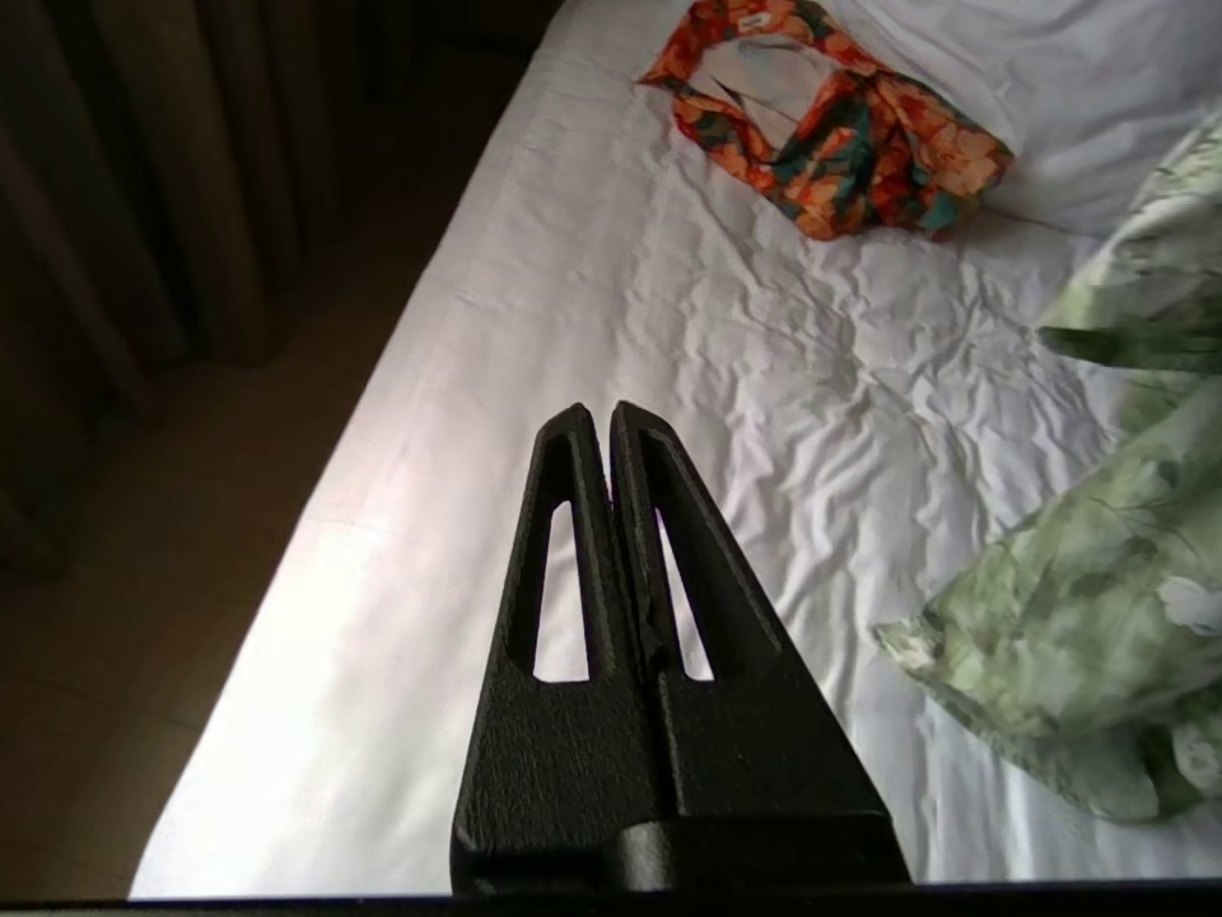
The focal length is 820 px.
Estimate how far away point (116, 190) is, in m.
1.186
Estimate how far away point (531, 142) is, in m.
1.036
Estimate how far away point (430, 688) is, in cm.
64.1
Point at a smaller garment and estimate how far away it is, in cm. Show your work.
Location: (889, 161)
Edge pixels: (767, 197), (871, 57)
Size in the image = √((871 - 767)² + (197 - 57)²) = 174 px
True size ≈ 19.7 cm
Distance from the camera = focal length × true size / size in the image = 820 × 19.7 / 174 = 92.8 cm
